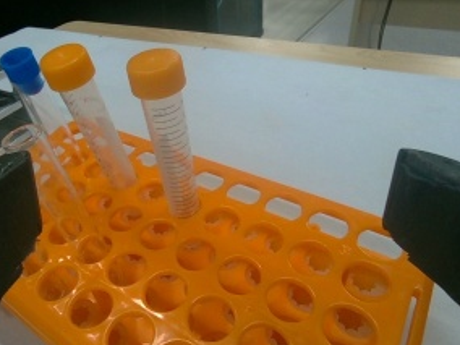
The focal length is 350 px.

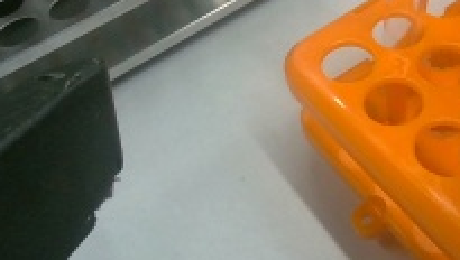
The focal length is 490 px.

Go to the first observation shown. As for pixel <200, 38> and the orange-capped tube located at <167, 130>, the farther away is pixel <200, 38>.
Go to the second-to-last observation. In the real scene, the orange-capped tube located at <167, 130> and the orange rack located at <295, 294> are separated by 86 mm, point to point.
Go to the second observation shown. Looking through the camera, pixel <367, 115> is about 142 mm away.
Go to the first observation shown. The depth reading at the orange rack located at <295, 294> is 151 mm.
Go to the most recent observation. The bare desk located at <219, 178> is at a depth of 203 mm.
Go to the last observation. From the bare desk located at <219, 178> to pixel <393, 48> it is 88 mm.
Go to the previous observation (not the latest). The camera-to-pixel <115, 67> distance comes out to 447 mm.
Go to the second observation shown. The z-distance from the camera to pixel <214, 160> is 209 mm.
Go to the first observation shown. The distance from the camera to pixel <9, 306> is 148 mm.
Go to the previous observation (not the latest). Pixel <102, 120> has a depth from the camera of 161 mm.
